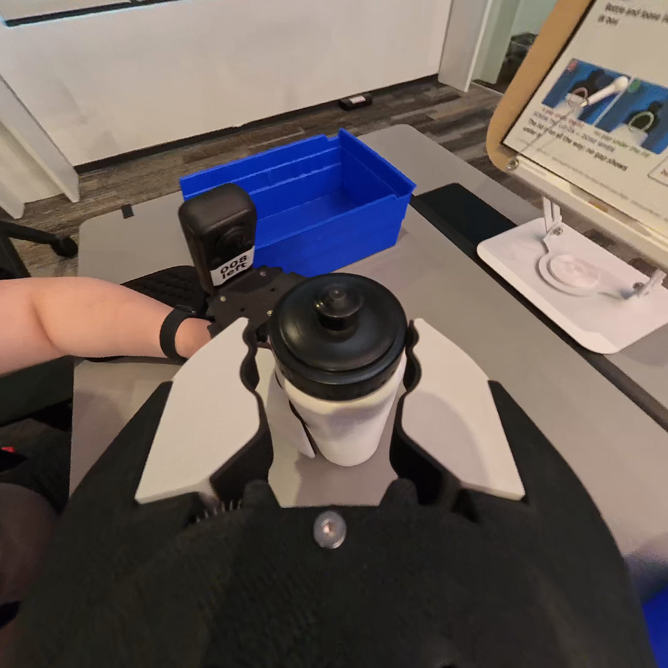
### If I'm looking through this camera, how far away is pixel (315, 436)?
8 inches

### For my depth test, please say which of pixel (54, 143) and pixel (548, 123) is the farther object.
pixel (54, 143)

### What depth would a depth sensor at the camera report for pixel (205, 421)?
3 inches

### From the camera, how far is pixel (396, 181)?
16 inches

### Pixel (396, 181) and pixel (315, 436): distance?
15 inches

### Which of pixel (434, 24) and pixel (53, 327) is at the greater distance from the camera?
pixel (434, 24)

